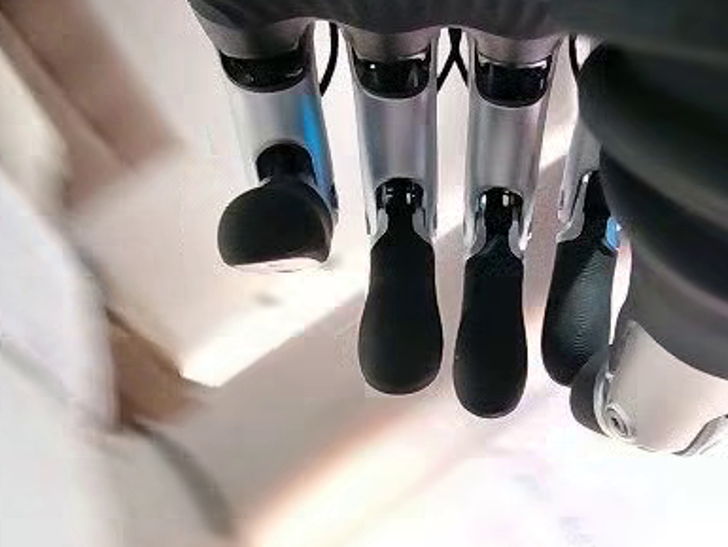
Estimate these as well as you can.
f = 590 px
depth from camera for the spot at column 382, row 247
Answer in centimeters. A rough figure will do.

Somewhere near 13 cm.

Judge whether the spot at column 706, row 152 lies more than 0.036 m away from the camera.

yes

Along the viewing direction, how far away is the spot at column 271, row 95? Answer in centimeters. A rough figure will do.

13 cm.

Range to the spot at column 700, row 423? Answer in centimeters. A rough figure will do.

Maybe 9 cm.

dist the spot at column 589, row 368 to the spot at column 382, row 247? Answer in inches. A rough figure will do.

Roughly 2 in.

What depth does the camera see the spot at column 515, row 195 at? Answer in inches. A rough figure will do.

It's roughly 5 in from the lens.

